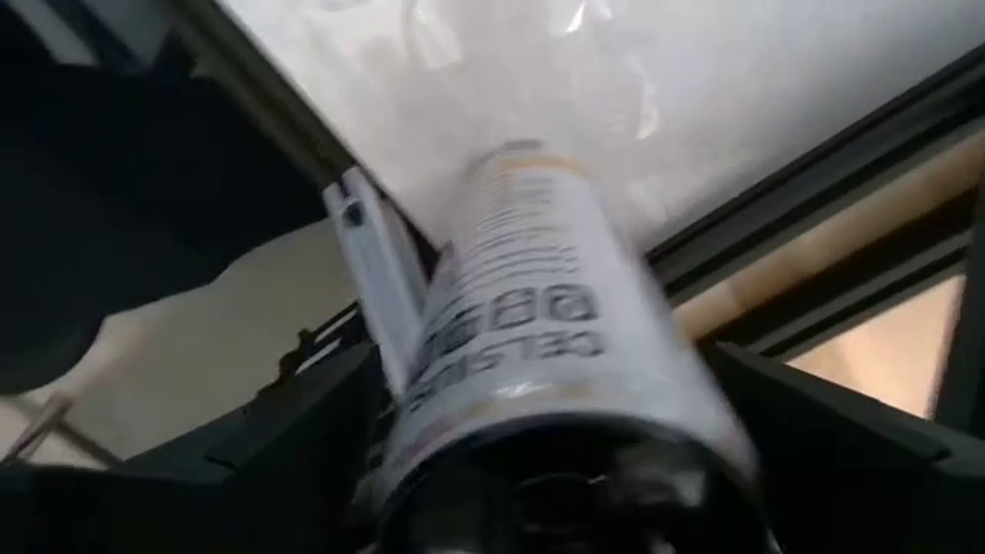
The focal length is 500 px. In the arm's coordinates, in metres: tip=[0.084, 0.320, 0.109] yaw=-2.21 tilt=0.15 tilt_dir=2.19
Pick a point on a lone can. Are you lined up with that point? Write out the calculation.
Lone can: pixel (530, 354)
Going straight down, the gripper lands at: (539, 193)
Offset right in the image ~ -0.004 m
Offset up in the image ~ 0.024 m (measured parallel to the ground, though from here the point appears below the landing spot)
Image right, in the arm's axes = (cos(yaw), sin(yaw)) = (cos(-2.21), sin(-2.21)) = (-0.597, -0.803)
Image up, in the arm's axes = (-sin(yaw), cos(yaw)) = (0.803, -0.597)
Move = offset right * image right + offset up * image up = -0.004 * (-0.597, -0.803) + 0.024 * (0.803, -0.597) = (0.022, -0.011) m
Target = tip + move = (0.084, 0.320) + (0.022, -0.011) = (0.106, 0.309) m
Length of the move = sqrt(0.022**2 + (-0.011)**2) = 0.025 m
Lined up (within 0.02 m)? 0.025 >= 0.02, so no
